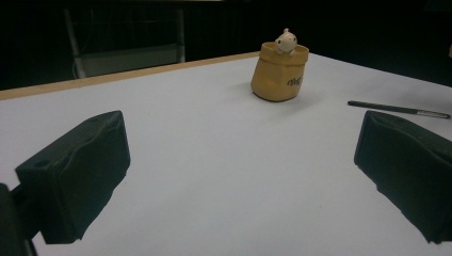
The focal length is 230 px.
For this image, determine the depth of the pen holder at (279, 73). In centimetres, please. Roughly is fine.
Around 35 centimetres.

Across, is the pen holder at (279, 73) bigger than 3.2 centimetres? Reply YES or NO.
YES

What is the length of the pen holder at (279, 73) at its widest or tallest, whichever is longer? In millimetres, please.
Best guess, 101 millimetres.

